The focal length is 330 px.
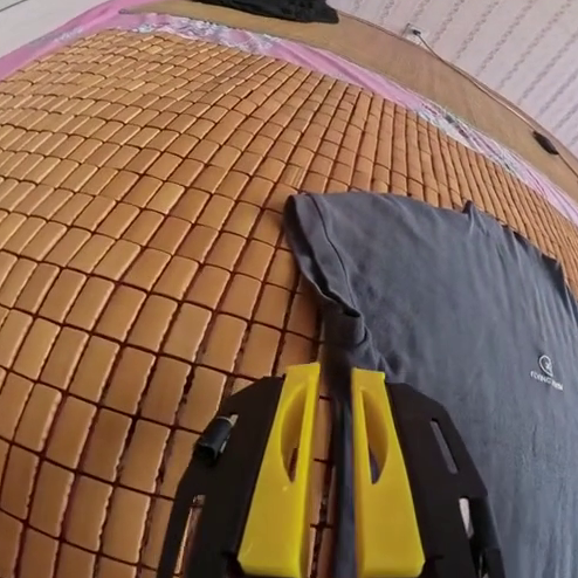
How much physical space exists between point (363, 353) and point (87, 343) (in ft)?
0.59

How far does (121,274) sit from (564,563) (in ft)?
1.48

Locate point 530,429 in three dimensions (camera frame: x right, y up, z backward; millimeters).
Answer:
(223, -121, -230)

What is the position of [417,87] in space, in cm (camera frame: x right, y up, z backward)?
(30.4, 54.5, -75.4)

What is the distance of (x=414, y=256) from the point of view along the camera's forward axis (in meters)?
0.31

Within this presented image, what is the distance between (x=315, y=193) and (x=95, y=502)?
0.944 ft

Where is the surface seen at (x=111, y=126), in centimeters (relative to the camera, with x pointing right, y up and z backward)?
(-20.0, 18.9, -33.0)

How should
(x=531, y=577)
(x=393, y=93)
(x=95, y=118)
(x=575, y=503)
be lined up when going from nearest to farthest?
(x=531, y=577)
(x=575, y=503)
(x=95, y=118)
(x=393, y=93)

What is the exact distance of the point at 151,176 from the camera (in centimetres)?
29.4

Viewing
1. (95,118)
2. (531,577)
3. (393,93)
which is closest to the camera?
(531,577)

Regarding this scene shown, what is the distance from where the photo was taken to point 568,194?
0.75m

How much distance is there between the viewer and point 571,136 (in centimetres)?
127.0

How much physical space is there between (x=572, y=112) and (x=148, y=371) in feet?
6.79

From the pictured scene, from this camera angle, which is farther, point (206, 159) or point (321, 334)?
point (206, 159)

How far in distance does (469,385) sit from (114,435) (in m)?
0.27

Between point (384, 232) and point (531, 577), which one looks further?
point (384, 232)

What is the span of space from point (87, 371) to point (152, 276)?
0.258ft

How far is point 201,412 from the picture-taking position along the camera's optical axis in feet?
0.59

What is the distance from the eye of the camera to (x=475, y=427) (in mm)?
216

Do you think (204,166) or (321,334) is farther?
(204,166)

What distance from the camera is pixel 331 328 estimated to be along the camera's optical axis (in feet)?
0.73

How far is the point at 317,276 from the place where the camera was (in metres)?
0.26

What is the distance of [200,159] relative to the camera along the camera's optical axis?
321 mm
